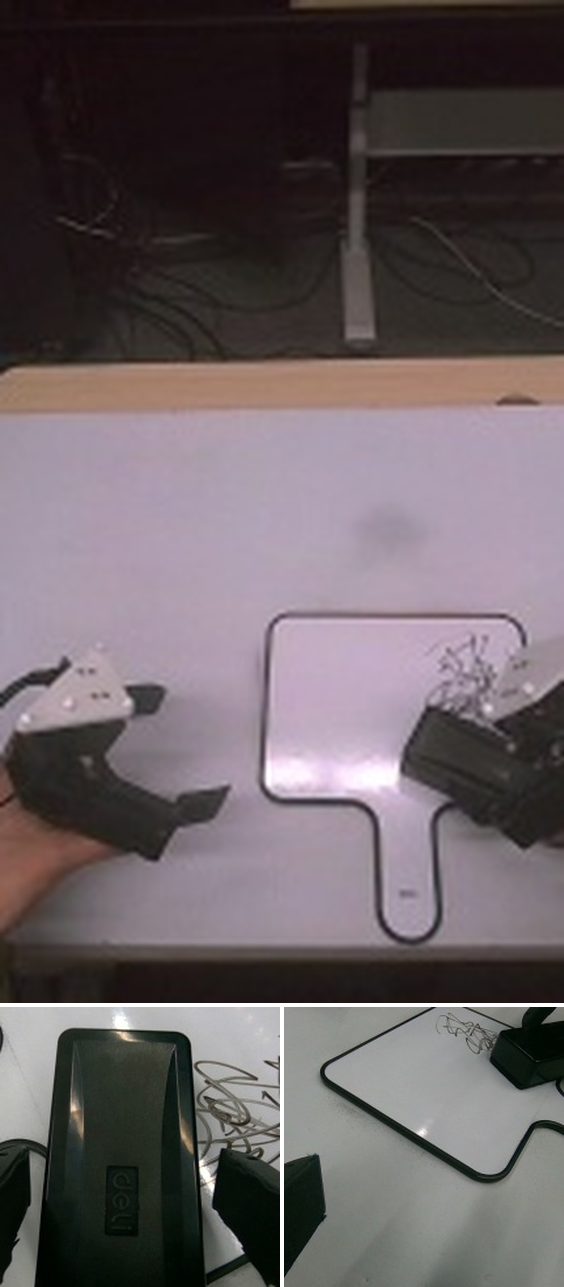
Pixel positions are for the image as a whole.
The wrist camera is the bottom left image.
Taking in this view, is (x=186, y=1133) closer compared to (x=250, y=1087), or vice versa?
(x=186, y=1133)

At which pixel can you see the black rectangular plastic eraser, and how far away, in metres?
(118, 1163), 0.090 metres

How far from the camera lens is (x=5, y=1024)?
13.1cm

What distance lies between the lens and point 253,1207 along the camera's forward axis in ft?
0.259

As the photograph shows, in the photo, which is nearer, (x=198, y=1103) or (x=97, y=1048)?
(x=97, y=1048)

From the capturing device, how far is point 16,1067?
0.125 m

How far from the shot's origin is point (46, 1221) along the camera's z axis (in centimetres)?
8.3

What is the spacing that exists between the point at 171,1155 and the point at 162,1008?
88 mm

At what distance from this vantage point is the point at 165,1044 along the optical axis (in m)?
0.104

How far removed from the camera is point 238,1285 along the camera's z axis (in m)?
0.117

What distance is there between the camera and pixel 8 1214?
0.227 ft

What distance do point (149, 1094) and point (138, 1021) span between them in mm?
61

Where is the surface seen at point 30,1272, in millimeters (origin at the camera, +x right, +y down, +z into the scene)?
(-43, 49, 106)

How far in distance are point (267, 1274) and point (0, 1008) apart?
0.153m

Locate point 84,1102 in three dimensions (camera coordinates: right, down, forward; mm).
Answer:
(-19, -15, 95)

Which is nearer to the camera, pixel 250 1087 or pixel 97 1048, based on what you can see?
pixel 97 1048

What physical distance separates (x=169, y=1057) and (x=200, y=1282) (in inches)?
2.88

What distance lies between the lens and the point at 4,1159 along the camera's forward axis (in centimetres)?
7.7
